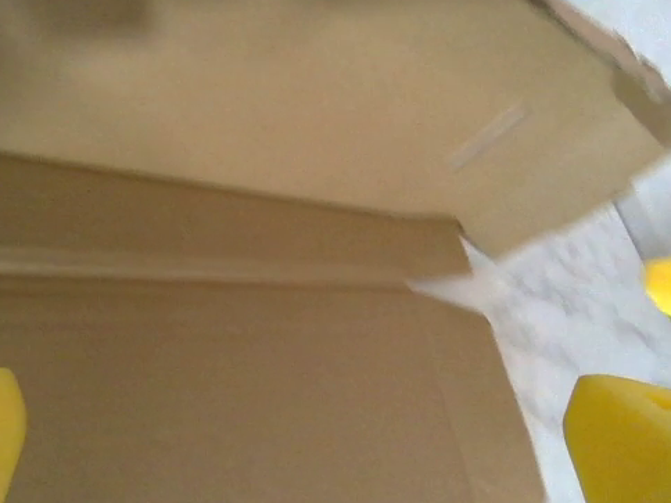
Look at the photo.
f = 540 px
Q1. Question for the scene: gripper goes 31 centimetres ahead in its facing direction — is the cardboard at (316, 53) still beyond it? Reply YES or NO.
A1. NO

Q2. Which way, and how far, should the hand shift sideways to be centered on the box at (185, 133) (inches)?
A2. I'd say 1.9 inches to the left.

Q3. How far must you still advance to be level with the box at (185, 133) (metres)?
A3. The box at (185, 133): 0.153 metres.

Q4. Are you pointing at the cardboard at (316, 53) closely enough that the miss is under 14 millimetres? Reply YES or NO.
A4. NO

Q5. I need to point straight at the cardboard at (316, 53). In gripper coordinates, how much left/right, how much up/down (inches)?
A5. Move 0.3 inches to the right and 1.2 inches up.

